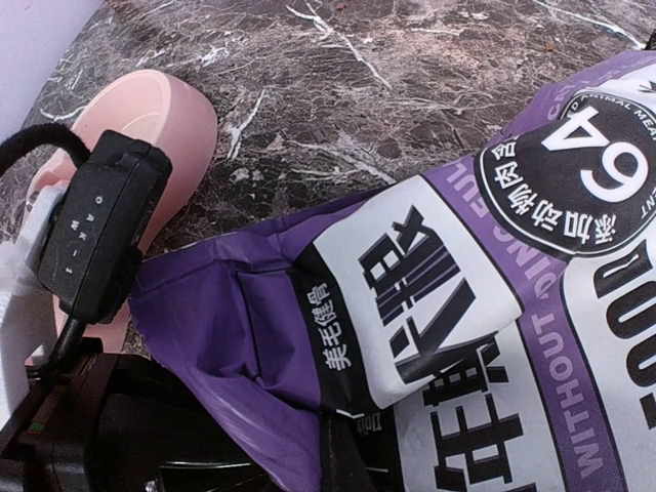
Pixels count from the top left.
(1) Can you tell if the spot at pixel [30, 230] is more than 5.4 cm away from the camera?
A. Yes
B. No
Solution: A
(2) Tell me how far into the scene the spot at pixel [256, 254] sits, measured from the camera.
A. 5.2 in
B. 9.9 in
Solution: A
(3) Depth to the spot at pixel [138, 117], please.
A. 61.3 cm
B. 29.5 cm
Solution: B
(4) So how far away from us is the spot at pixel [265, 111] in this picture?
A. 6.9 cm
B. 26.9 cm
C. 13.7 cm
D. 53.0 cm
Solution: B
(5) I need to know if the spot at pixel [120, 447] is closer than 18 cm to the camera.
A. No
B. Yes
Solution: B
